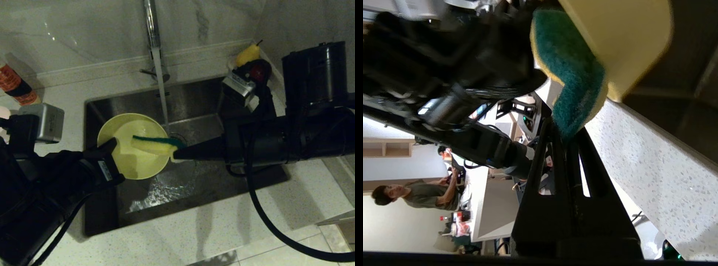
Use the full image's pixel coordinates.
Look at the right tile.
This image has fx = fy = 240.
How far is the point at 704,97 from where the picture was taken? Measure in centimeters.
~43.5 centimeters

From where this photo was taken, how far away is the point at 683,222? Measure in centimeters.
~25.1 centimeters

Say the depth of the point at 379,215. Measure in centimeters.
~333.1 centimeters

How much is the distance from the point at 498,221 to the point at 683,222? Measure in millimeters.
~1657 millimeters

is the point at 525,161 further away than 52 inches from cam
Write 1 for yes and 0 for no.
0

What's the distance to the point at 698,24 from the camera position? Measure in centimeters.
~38.1 centimeters

